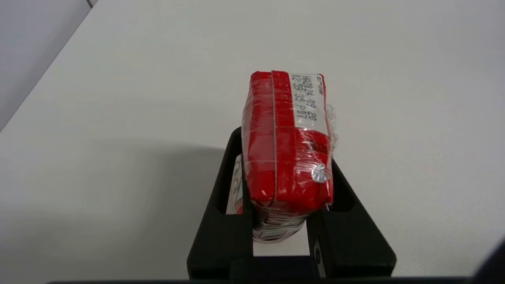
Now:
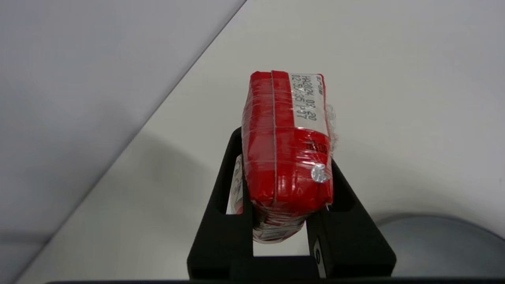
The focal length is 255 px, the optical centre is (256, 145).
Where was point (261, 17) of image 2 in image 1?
[113, 35]
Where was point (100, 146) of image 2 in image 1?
out of view
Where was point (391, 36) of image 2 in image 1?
[322, 21]
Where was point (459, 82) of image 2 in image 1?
[435, 65]
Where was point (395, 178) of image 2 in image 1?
[425, 263]
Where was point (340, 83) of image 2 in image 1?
hidden
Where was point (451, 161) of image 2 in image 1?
[488, 194]
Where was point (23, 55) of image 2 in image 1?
out of view
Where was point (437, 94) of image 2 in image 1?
[418, 90]
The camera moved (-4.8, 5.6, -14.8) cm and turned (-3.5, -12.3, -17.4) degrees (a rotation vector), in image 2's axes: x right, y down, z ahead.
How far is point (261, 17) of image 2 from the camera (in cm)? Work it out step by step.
In image 1: (113, 35)
Lens distortion: small
With the camera's turn undone = (113, 35) rotated by (3.5, 12.3, 17.4) degrees = (213, -3)
Parallax in x = 213 − 261 = -48 px
Pixels from centre = 213 − 256 = -43 px
Depth = (focal length × move right − pixels from centre × move ahead) ÷ parallax = (255 × (-4.8) − (-43) × (-14.8)) ÷ (-48) = (-1224 − 636.4) ÷ (-48) = -1860.4 ÷ (-48) = 38.8 cm
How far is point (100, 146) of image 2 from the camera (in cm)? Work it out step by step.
In image 1: out of view, so can't triangulate
Estimated depth ≈ 27.5 cm
